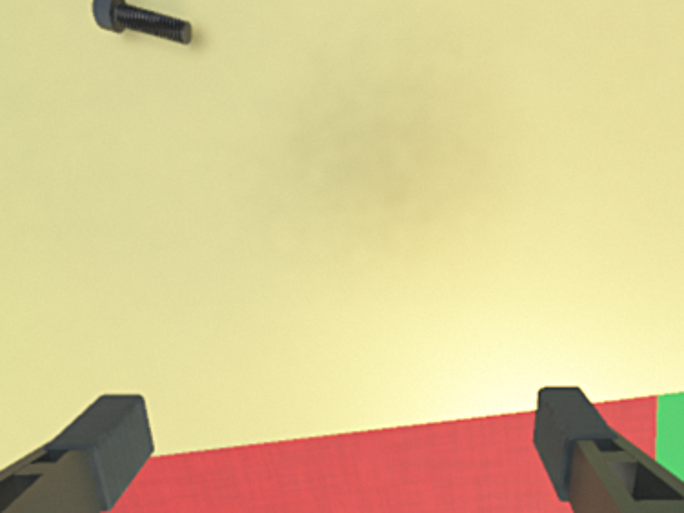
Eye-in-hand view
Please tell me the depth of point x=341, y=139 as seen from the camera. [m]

Around 0.204 metres.

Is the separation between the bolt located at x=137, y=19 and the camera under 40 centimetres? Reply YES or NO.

YES.

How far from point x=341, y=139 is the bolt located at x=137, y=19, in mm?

Just about 78 millimetres.

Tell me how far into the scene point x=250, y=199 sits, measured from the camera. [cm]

Approximately 21.4 centimetres.

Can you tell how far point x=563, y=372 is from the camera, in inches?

8.5 inches, roughly.

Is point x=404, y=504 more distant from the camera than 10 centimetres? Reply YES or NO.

YES.

